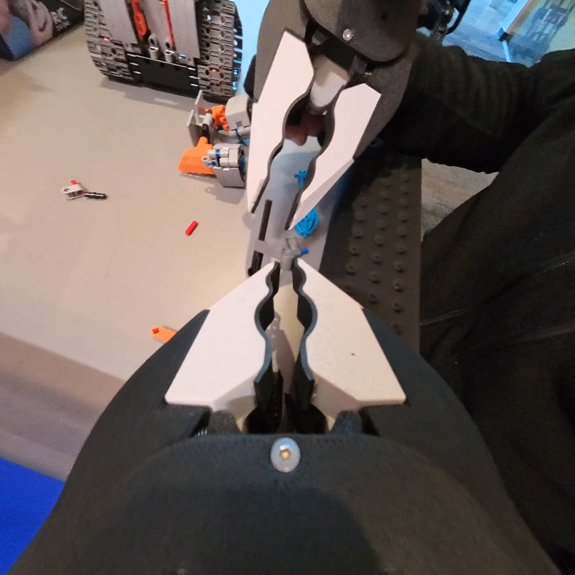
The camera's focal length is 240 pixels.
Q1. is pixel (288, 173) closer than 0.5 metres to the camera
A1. Yes

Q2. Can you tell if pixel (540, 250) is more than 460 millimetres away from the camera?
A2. No

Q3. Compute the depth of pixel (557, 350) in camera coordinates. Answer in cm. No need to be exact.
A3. 16 centimetres

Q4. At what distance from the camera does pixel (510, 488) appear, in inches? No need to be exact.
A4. 7 inches

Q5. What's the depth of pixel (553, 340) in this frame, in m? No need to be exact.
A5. 0.16 metres

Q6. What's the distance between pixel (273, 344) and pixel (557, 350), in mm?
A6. 196 millimetres

